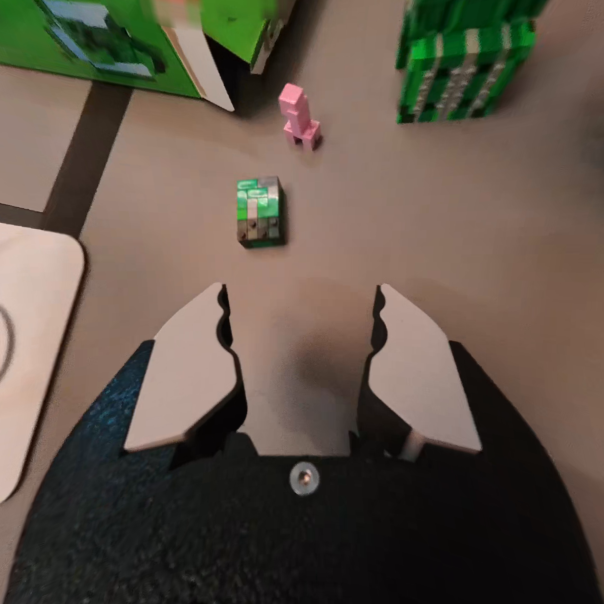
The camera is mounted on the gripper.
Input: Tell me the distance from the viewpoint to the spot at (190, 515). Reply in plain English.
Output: Maybe 4.4cm.
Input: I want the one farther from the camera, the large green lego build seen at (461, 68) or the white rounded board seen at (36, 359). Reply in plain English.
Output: The white rounded board, it's more distant.
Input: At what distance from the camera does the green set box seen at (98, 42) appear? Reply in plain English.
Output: 19.9cm, roughly.
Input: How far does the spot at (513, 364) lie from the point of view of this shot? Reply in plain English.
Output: About 16.7cm.
